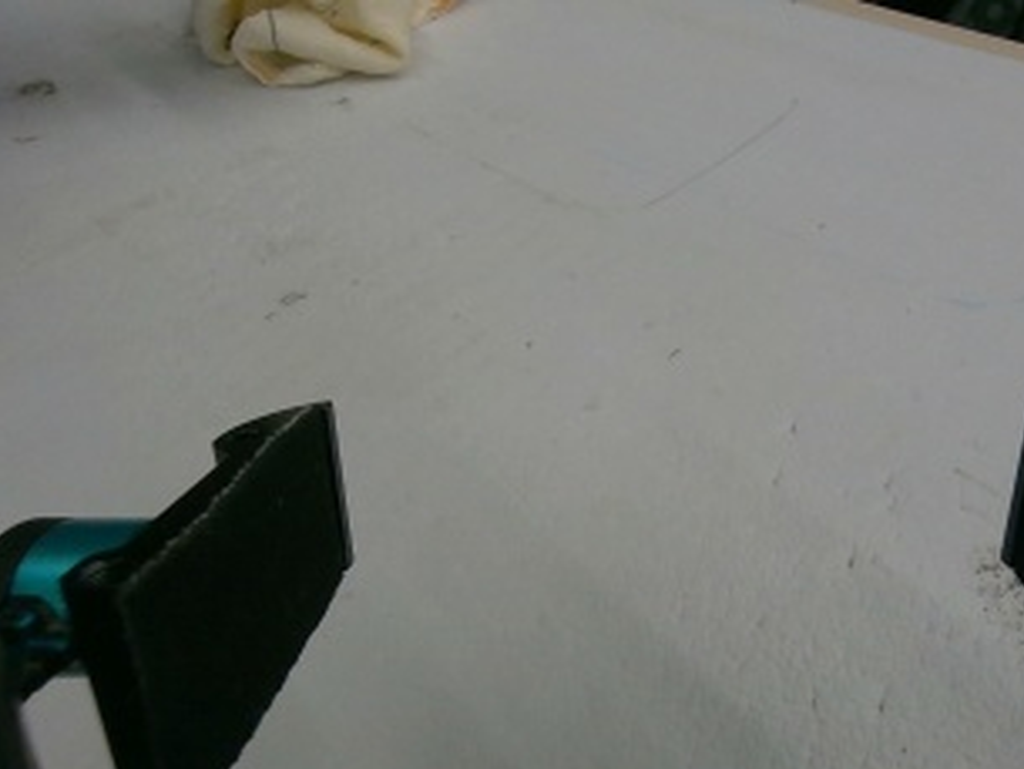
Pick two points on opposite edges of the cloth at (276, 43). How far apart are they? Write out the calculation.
Real size: about 10.5 cm
Opposite edges: (199, 43), (407, 43)
Apparent size = 407 - 199 = 208 px
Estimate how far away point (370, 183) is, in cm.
28.9
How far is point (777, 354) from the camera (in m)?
0.219
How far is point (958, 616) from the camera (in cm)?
16.1
